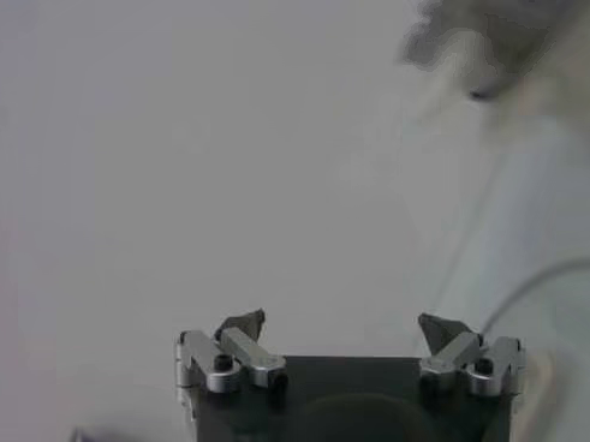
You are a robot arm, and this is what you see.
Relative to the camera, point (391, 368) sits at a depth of 15.8cm.
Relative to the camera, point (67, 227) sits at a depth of 64.2cm.
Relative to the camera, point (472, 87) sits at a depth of 29.3cm.
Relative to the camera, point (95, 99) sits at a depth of 61.3cm.
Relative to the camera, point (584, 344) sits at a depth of 29.1cm.
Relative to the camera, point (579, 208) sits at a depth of 35.1cm.
